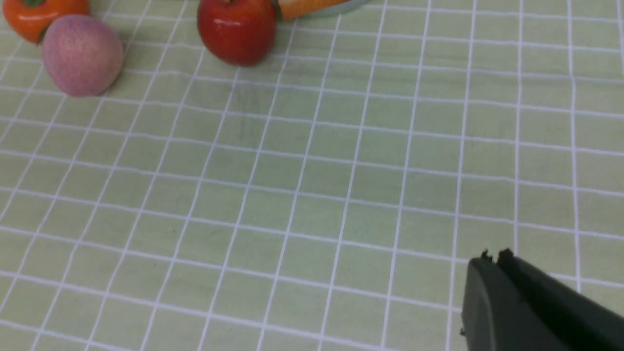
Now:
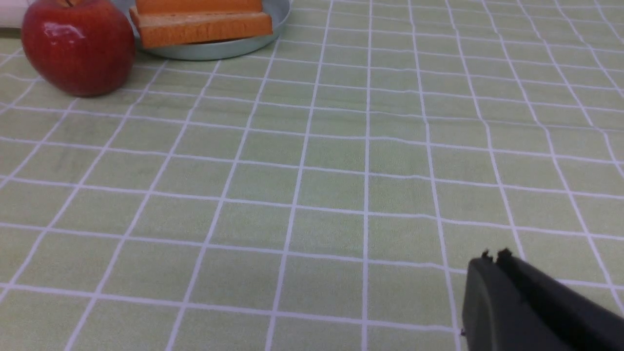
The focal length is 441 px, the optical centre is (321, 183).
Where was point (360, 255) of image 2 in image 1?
[453, 210]
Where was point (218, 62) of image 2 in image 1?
[339, 16]
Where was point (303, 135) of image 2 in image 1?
[412, 99]
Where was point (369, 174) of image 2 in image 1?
[465, 138]
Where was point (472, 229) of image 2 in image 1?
[541, 190]
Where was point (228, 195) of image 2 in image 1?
[358, 158]
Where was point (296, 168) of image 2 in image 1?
[407, 134]
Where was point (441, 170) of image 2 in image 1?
[526, 133]
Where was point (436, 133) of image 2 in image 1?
[526, 93]
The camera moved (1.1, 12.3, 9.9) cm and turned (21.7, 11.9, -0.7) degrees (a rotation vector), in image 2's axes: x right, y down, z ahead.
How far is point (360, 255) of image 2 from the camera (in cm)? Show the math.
In image 1: (453, 210)
Lens distortion: small
Corrected for the turn = (453, 210) rotated by (-21.7, -11.9, 0.7) degrees = (363, 387)
Parallax in y = 387 - 255 = 132 px
Pixels from centre = 387 - 183 = 204 px
Depth = (focal length * move down - pixels from centre * move ahead) / parallax = (441 * 12.3 - 204 * 9.9) / 132 = (5424.3 - 2019.6) / 132 = 3404.7 / 132 = 25.8 cm
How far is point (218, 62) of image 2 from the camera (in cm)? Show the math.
In image 1: (339, 16)
Lens distortion: small
Corrected for the turn = (339, 16) rotated by (-21.7, -11.9, 0.7) degrees = (248, 190)
Parallax in y = 190 - 62 = 128 px
Pixels from centre = 190 - 183 = 7 px
Depth = (focal length * move down - pixels from centre * move ahead) / parallax = (441 * 12.3 - 7 * 9.9) / 128 = (5424.3 - 69.3) / 128 = 5355 / 128 = 41.8 cm
